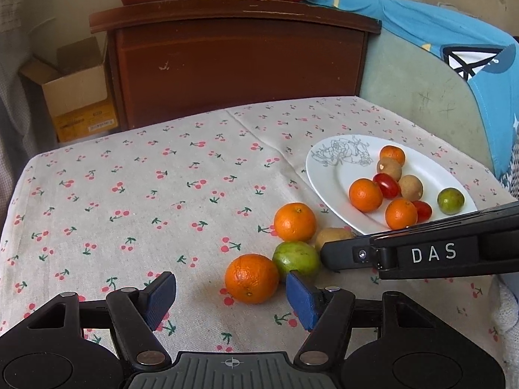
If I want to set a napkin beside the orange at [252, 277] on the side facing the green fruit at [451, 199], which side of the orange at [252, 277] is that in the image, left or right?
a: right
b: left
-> a: right
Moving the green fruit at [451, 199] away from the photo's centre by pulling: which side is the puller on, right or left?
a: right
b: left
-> a: right
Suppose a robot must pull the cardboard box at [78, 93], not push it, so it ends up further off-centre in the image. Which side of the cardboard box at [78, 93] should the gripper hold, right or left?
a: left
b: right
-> a: left
